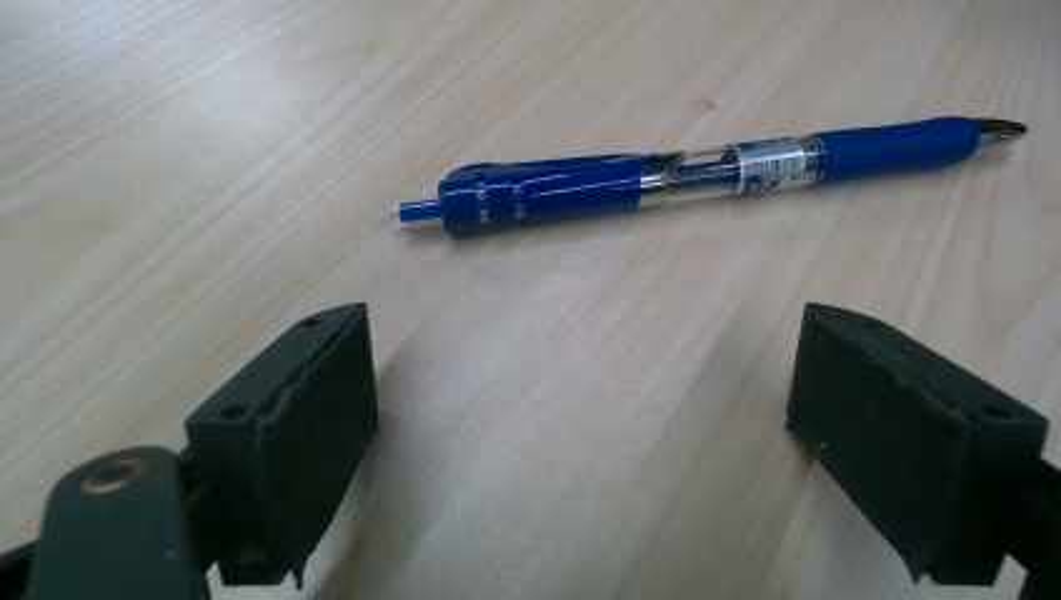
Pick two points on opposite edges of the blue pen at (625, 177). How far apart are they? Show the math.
Physical span ≈ 14.5 cm
Edge pixels: (396, 210), (1008, 122)
Span in the image = √((1008 - 396)² + (210 - 122)²) = 618 px
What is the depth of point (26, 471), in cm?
9.7
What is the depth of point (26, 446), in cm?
9.9
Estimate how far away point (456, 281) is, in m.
0.117
